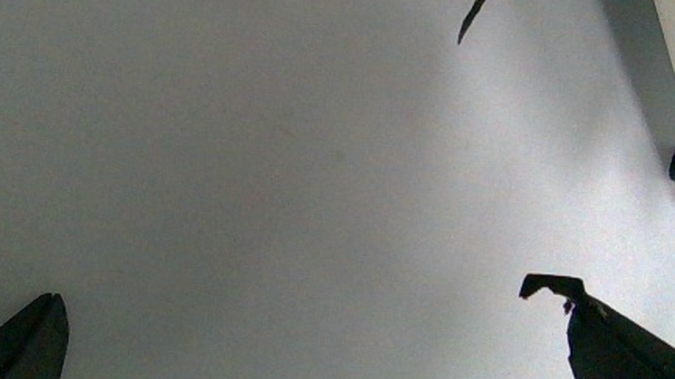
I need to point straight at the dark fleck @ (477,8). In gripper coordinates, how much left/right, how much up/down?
It's 5.3 cm right and 2.3 cm up in the gripper's frame.
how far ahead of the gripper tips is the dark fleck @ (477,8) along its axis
About 8.7 cm along the axis.
